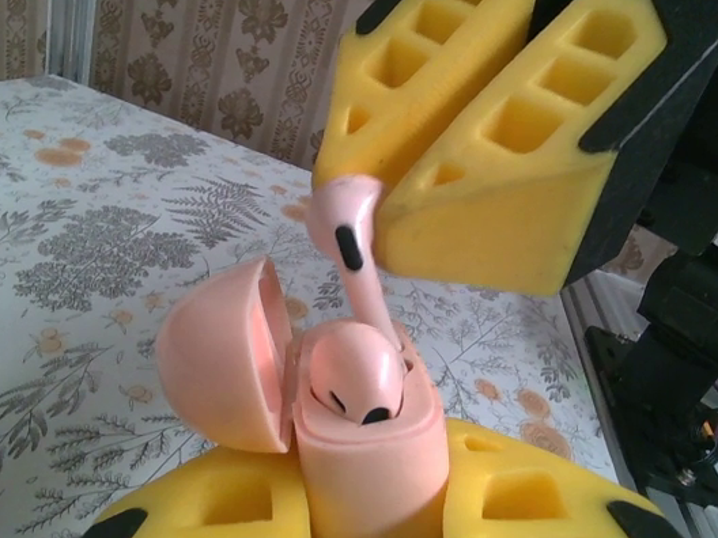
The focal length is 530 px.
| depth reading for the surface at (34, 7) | 674 mm. |
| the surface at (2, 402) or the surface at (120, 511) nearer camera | The surface at (120, 511). |
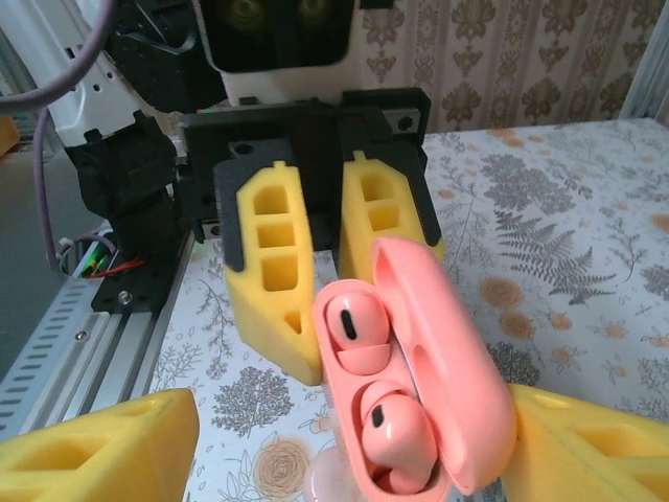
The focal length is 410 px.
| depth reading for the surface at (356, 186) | 130 mm. |
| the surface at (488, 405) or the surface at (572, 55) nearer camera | The surface at (488, 405). |
